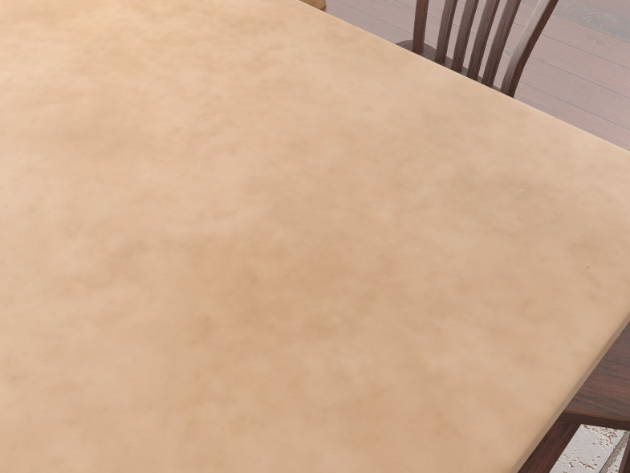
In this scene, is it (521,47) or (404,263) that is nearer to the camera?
(404,263)

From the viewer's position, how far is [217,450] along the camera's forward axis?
0.57 metres

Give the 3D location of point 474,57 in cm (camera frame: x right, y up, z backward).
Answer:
(35, 39, -153)

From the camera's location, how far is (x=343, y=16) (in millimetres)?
3387

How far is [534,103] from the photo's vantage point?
9.40ft

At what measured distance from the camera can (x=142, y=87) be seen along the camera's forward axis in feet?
2.95

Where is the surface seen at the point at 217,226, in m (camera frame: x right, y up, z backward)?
(-0.10, 0.01, -0.73)

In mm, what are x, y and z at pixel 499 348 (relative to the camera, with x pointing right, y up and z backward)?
(160, -97, -615)

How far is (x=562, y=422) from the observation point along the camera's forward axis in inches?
46.4

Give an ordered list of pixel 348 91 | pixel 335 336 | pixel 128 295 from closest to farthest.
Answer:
1. pixel 335 336
2. pixel 128 295
3. pixel 348 91

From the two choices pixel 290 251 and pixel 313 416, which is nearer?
pixel 313 416

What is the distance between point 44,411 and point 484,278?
0.40 metres

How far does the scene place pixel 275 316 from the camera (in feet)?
2.14

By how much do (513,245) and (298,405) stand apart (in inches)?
10.5

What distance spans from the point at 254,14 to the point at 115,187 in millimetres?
374

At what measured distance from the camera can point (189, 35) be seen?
3.21ft

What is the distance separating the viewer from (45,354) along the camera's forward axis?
2.09 feet

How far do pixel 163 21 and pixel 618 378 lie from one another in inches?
33.0

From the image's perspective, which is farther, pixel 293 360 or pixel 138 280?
pixel 138 280

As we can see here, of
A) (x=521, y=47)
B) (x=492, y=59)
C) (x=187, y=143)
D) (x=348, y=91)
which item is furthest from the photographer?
(x=492, y=59)

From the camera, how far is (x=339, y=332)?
64cm

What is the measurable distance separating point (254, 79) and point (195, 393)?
0.45 m

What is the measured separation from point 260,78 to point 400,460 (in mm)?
531
